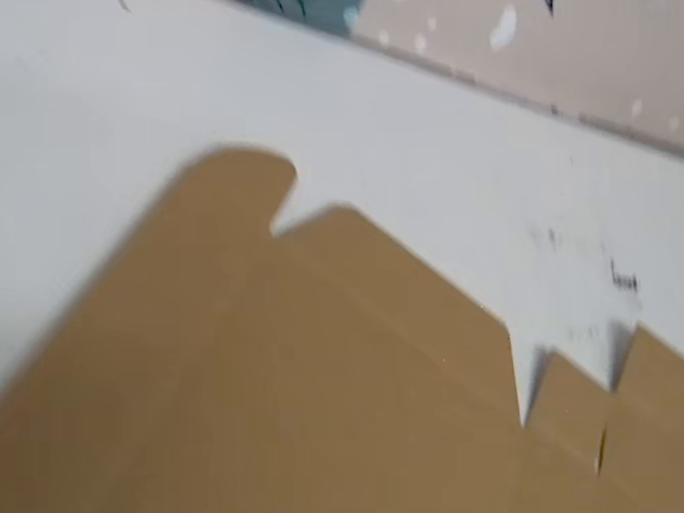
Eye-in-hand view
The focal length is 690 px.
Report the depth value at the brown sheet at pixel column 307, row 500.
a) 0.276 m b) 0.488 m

a

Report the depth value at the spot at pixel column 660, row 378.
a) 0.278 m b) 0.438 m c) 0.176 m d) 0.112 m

b

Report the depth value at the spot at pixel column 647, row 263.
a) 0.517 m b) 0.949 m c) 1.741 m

a

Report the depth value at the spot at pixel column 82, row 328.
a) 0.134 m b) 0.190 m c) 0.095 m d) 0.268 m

d

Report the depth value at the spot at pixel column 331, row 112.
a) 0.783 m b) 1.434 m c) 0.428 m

c

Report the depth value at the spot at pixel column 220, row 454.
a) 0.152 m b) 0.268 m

b

